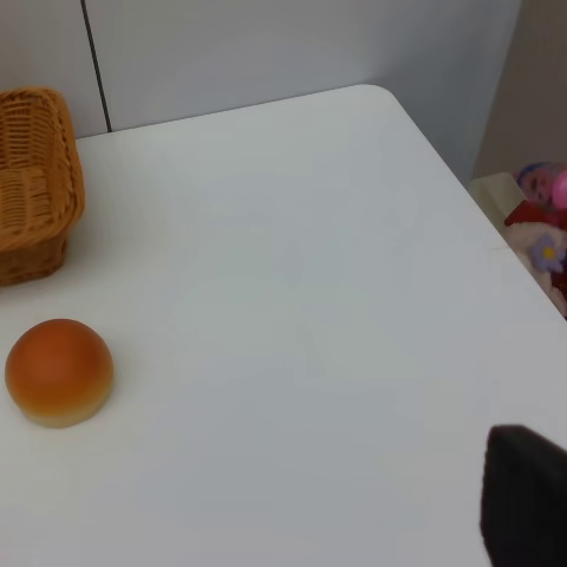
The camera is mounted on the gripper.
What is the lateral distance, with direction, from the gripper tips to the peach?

Close to 8.8 cm to the left.

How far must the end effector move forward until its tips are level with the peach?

Something like 28.6 cm.

